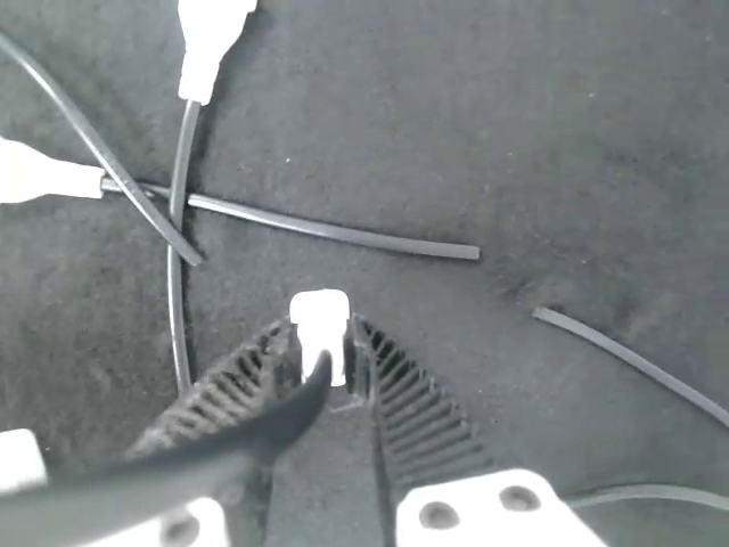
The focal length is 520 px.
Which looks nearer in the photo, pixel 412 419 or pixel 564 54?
pixel 412 419

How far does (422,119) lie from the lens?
0.570 feet

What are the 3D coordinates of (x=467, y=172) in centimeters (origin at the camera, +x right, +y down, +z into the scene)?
(3.7, -3.2, 17.6)

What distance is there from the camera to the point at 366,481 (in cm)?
18.6

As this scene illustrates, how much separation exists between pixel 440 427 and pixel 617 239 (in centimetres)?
12.2

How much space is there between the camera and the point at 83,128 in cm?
17.1

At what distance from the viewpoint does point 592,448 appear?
0.611 feet

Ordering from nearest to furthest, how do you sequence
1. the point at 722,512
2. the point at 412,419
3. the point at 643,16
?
the point at 412,419
the point at 643,16
the point at 722,512

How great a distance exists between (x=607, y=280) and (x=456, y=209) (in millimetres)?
58

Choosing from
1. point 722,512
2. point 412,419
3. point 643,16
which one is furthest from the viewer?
point 722,512

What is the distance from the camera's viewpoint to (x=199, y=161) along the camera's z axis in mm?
174

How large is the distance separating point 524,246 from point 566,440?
0.234 feet

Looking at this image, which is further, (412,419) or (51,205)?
(51,205)

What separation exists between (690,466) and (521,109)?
0.471 feet

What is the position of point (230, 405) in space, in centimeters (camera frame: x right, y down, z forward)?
(-2.4, 2.6, 9.6)

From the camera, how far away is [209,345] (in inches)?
7.06

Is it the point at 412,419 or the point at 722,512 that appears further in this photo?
the point at 722,512

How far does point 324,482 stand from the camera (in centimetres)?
18.5

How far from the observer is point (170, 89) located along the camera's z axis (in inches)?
6.73

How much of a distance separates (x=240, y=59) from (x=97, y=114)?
0.051 metres

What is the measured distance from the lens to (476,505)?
0.075 metres

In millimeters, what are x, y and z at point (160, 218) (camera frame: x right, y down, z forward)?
(-66, -16, 172)

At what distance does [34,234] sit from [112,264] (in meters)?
0.027
